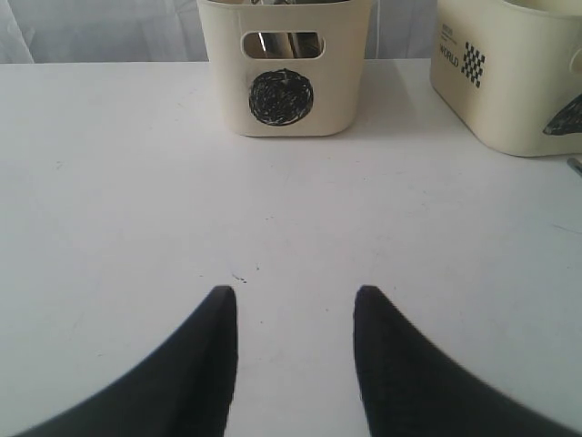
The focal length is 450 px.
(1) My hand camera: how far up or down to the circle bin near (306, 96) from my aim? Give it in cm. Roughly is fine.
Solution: up: 1
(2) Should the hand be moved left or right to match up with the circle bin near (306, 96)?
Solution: right
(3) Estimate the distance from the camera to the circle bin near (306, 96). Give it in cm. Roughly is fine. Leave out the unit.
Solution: 46
